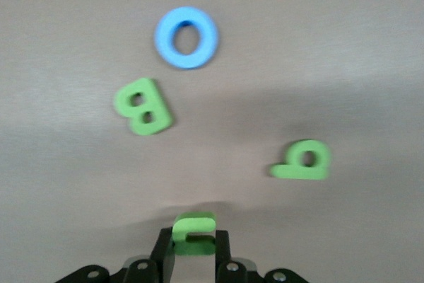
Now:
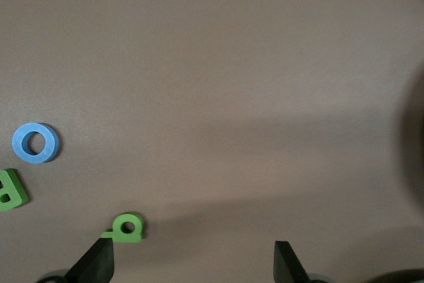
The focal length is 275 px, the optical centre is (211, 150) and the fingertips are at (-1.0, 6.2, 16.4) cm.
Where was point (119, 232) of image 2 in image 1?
[297, 165]
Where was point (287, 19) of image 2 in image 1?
out of view
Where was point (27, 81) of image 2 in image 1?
out of view
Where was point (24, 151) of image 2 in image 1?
[171, 50]
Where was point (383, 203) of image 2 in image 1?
out of view
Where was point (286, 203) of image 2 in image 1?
out of view
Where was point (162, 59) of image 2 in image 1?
out of view
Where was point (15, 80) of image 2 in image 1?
out of view
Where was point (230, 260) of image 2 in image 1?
out of view
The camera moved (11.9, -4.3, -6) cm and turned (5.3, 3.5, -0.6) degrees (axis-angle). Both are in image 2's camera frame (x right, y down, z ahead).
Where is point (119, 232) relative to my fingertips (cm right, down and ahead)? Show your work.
Same point in image 1: (297, 165)
Lens distortion: small
Without the rotation = (297, 165) rotated by (-5.3, -3.5, 0.6) degrees = (279, 191)
Shift in x = 279 − 119 = 160 px
Pixels from centre = 279 − 211 = 68 px
Depth = (focal length × move right − pixels from centre × move ahead) / shift = (275 × 11.9 − 68 × (-6)) / 160 = (3272.5 − (-408)) / 160 = 3680.5 / 160 = 23.0 cm
Right of the camera = (x − centre x) × depth / focal length = (119 − 211) × 23.0 / 275 = -7.7 cm
Down from the camera = (y − centre y) × depth / focal length = (232 − 150) × 23.0 / 275 = 6.9 cm
Offset = (right, down, depth) − fingertips = (-7.7, 6.9, 23.0) − (-1.0, 6.2, 16.4) = (-6.7, 0.7, 6.6) cm
Is that point where the fingertips would close? no
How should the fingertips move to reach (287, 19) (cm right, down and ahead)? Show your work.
Same point in image 1: out of view, so can't triangulate
Depth ≈ 23.1 cm
Right of the camera = (x − centre x) × depth / focal length = (287 − 211) × 23.1 / 275 = 6.4 cm
Down from the camera = (y − centre y) × depth / focal length = (19 − 150) × 23.1 / 275 = -11.0 cm
Offset = (right, down, depth) − fingertips = (6.4, -11.0, 23.1) − (-1.0, 6.2, 16.4) = (7.4, -17.2, 6.7) cm
Is that point where the fingertips would close? no
